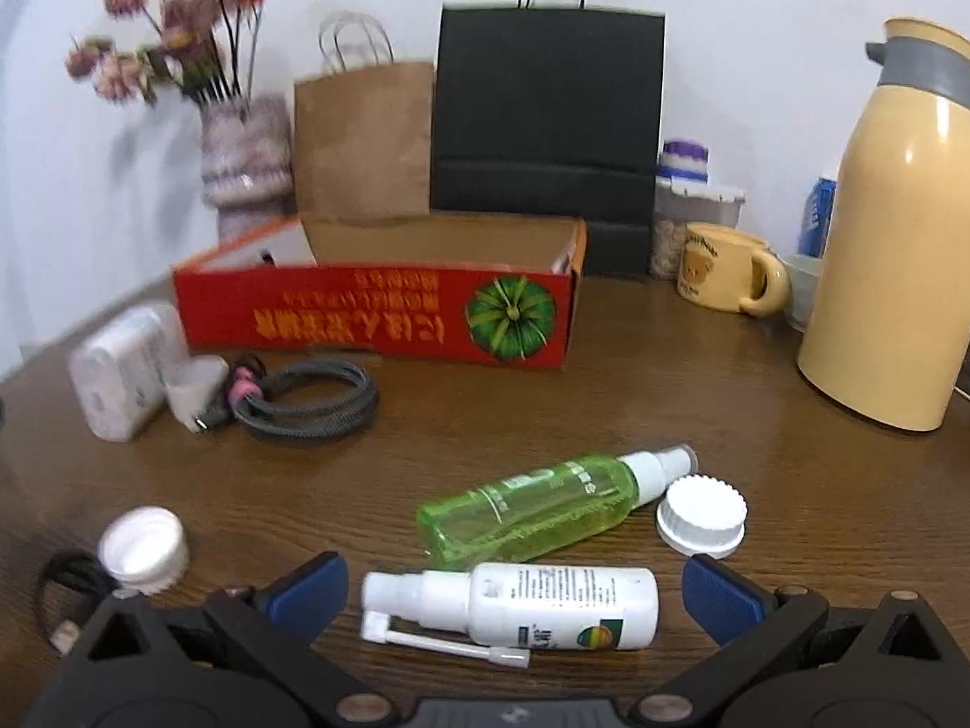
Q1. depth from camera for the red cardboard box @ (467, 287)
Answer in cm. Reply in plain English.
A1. The depth of the red cardboard box @ (467, 287) is 32.0 centimetres.

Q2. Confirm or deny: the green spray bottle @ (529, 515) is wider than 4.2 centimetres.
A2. No.

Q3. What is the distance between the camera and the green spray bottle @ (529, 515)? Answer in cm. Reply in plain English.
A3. The green spray bottle @ (529, 515) lies at roughly 18.4 centimetres from the camera.

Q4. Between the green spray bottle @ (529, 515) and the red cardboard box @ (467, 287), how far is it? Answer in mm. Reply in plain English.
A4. The Euclidean distance from the red cardboard box @ (467, 287) to the green spray bottle @ (529, 515) measures 187 millimetres.

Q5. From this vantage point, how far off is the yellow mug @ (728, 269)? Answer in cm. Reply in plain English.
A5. From the viewpoint of this photo, the yellow mug @ (728, 269) is 47.0 centimetres away.

